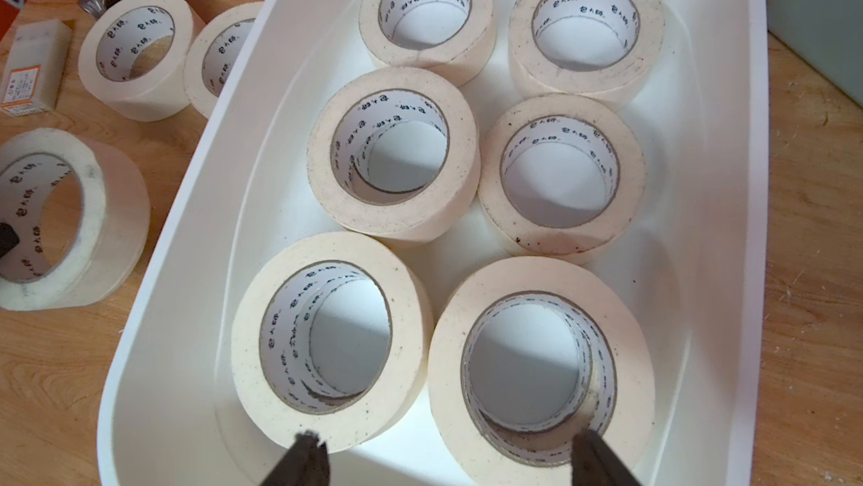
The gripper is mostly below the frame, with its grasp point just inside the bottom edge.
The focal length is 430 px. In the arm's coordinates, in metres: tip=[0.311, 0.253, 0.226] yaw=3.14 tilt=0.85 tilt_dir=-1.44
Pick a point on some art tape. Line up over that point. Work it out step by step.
Art tape: pixel (565, 106)
Going straight down, the gripper lands at: (487, 420)
Gap right in the image ≈ 0.062 m
Gap up in the image ≈ 0.196 m
Image right, in the arm's axes = (cos(yaw), sin(yaw)) = (cos(3.14), sin(3.14)) = (-1.000, 0.002)
Image up, in the arm's axes = (-sin(yaw), cos(yaw)) = (-0.002, -1.000)
Move = gap right * image right + gap up * image up = 0.062 * (-1.000, 0.002) + 0.196 * (-0.002, -1.000) = (-0.062, -0.196) m
Target = tip + move = (0.311, 0.253) + (-0.062, -0.196) = (0.249, 0.057) m
Length of the move = sqrt((-0.062)^2 + (-0.196)^2) = 0.206 m
Lined up already (within 0.02 m)? 0.206 >= 0.02, so no
